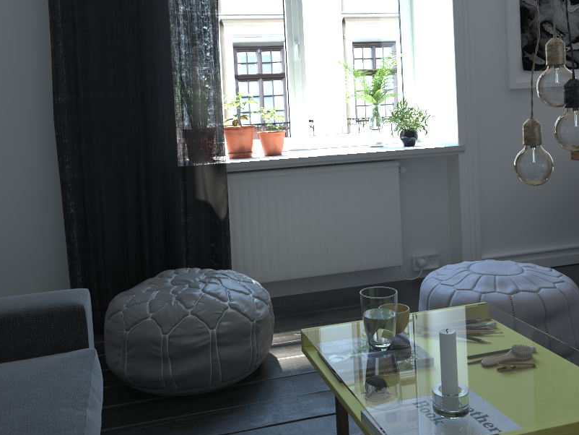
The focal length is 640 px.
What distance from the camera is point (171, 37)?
2967mm

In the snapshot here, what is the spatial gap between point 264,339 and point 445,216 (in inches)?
65.3

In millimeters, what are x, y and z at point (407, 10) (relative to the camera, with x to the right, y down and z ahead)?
(750, -1306, 3895)

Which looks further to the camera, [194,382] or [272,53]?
[272,53]

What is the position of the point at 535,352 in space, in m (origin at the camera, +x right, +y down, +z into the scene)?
(3.10, 1.68, 8.29)

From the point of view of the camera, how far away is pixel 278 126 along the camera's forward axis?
3.57 meters

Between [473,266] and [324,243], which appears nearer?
[473,266]

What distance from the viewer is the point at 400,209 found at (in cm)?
359

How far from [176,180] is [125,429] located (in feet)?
3.97

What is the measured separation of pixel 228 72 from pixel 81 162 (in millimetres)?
1118

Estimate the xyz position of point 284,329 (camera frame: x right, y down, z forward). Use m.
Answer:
(-0.02, 0.52, 3.07)

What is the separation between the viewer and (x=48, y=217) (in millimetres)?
3106

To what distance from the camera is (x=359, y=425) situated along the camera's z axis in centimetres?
145

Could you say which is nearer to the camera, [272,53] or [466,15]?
[466,15]

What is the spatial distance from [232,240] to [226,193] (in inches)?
12.8

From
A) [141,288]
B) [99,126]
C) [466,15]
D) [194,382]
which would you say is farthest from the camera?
[466,15]

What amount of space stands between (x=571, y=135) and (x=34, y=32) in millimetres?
2616

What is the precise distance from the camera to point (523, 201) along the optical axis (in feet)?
12.3

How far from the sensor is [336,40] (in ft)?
12.5

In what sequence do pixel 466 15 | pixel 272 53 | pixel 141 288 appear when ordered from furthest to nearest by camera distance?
1. pixel 272 53
2. pixel 466 15
3. pixel 141 288

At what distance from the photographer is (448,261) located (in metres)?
3.82

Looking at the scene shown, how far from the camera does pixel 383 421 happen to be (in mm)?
10176

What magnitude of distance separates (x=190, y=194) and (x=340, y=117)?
122cm
